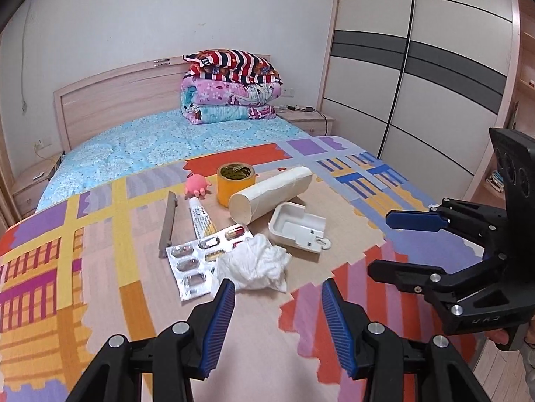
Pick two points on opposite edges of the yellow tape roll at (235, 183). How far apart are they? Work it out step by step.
True size ≈ 5.4 cm
Opposite edges: (216, 192), (249, 165)
Size in the image = sqrt((249 - 216)^2 + (192 - 165)^2) = 43 px
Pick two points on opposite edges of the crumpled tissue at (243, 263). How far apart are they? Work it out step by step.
True size ≈ 6.5 cm
Opposite edges: (215, 265), (289, 262)
Size in the image = sqrt((289 - 215)^2 + (265 - 262)^2) = 74 px
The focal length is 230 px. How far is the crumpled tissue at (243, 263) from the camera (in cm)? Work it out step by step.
Depth = focal length * true size / size in the image = 230 * 6.5 / 74 = 20.2 cm
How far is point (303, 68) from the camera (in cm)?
177.1
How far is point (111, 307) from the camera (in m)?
0.16
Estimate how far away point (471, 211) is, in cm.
14.7
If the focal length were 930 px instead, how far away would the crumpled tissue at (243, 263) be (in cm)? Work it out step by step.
Depth = focal length * true size / size in the image = 930 * 6.5 / 74 = 81.7 cm
